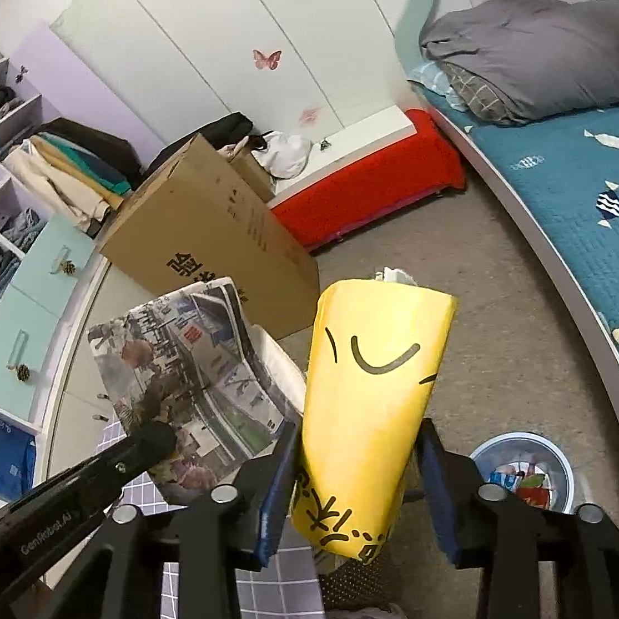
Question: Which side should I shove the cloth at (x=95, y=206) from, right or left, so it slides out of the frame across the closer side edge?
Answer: Right.

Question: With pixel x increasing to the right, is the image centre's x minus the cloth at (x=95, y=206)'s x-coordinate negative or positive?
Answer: Positive.

